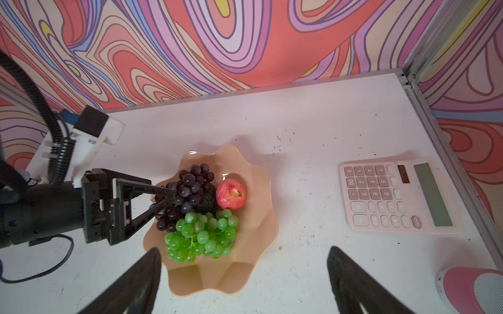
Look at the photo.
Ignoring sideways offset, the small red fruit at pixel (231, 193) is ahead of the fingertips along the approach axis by 21.4 cm.
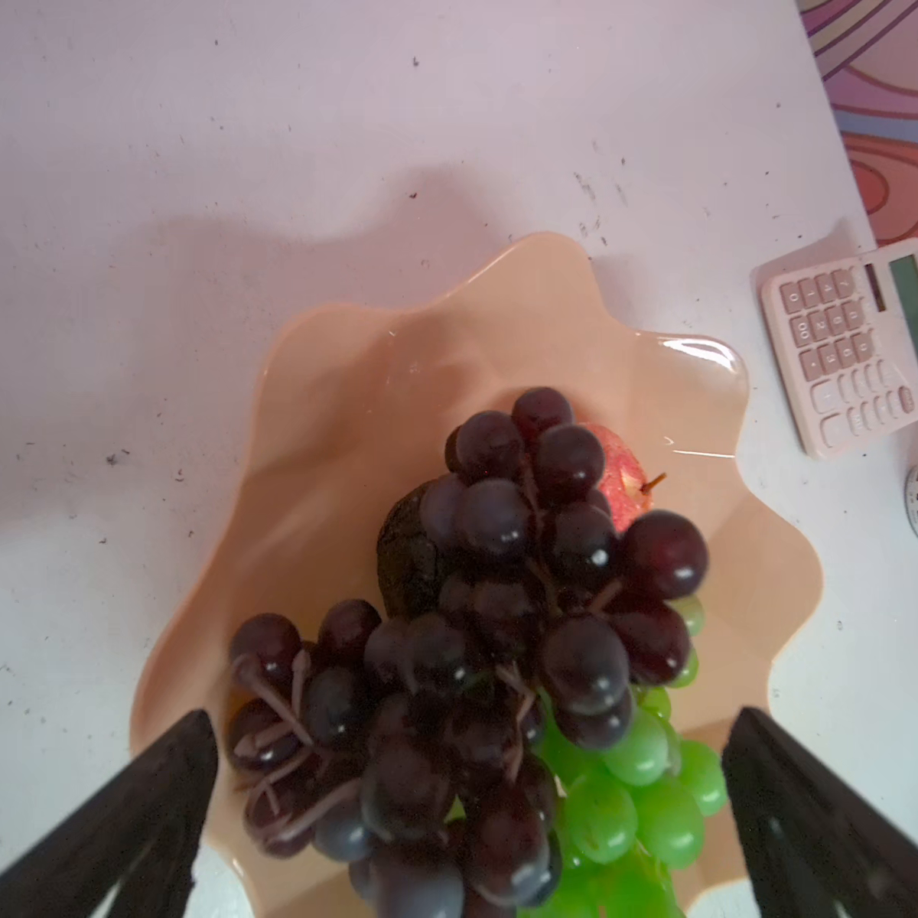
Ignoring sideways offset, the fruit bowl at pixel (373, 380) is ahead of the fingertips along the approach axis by 11.2 cm.
